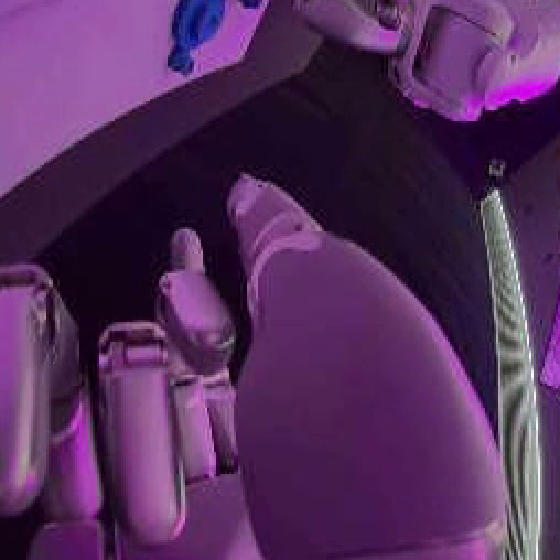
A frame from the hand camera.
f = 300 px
Q1. At what distance from the camera does the spot at pixel (221, 38) appear?
A1. 30.4 cm

Q2. What is the Euclidean distance between the spot at pixel (38, 210) and the spot at pixel (181, 60)?
A2. 17.4 cm

Q3. Say which is more distant from the camera: the spot at pixel (181, 60) or the spot at pixel (27, 162).
A3. the spot at pixel (181, 60)

Q4. i need the depth for the spot at pixel (38, 210)
A4. 21.2 cm

Q5. Which is the closer of the two, the spot at pixel (190, 87) or the spot at pixel (14, 201)?
A5. the spot at pixel (14, 201)

Q6. What distance is the spot at pixel (54, 69) from the camera at?
A6. 13.8 cm

